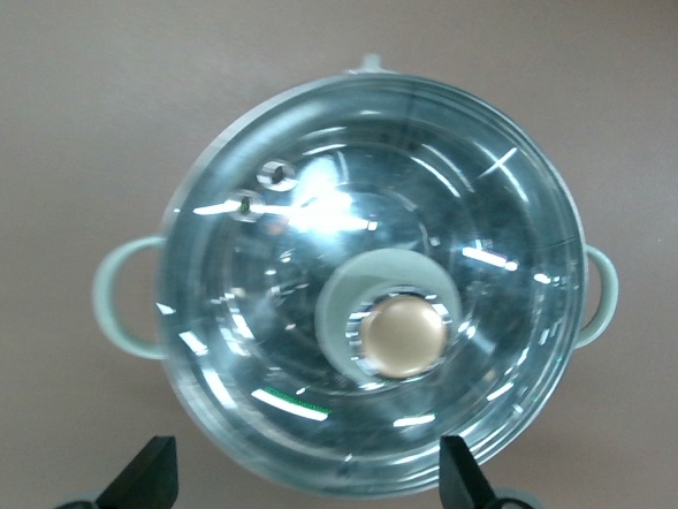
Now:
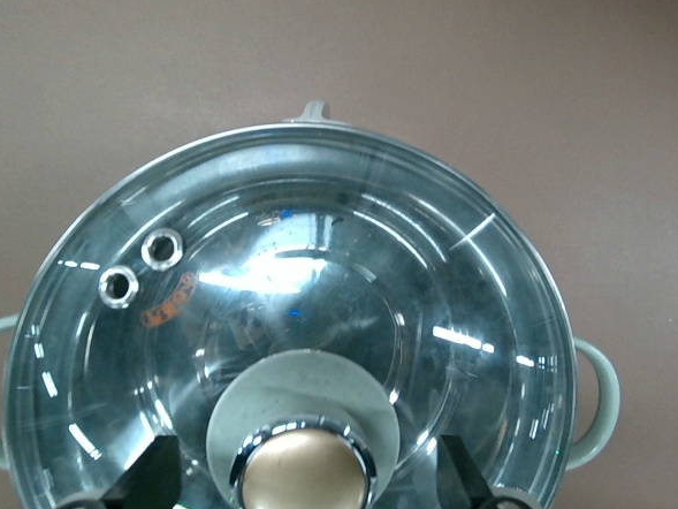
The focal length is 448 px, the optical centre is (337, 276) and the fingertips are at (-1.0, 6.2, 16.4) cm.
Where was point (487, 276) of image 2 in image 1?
[515, 198]
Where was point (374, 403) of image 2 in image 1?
[441, 285]
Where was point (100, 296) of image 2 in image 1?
[231, 215]
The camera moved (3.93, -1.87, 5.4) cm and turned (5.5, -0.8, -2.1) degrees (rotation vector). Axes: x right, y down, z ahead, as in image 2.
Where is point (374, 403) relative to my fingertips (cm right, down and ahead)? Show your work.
Same point in image 1: (441, 285)
Lens distortion: small
With the camera's turn undone = (441, 285) rotated by (-5.5, 0.8, 2.1) degrees = (447, 332)
Shift in x = 447 - 374 = 73 px
Pixels from centre = 447 - 337 = 110 px
Depth = (focal length * move right - pixels from centre * move ahead) / shift = (448 * 3.93 - 110 * 5.4) / 73 = (1760.64 - 594) / 73 = 1166.64 / 73 = 16.0 cm
Right of the camera = (x - centre x) * depth / focal length = (374 - 337) * 16.0 / 448 = 1.3 cm
Down from the camera = (y - centre y) * depth / focal length = (403 - 276) * 16.0 / 448 = 4.5 cm
From the fingertips = (right, down, depth) - fingertips = (1.3, 4.5, 16.0) - (-1.0, 6.2, 16.4) = (2.3, -1.7, -0.4) cm
Between the fingers? maybe
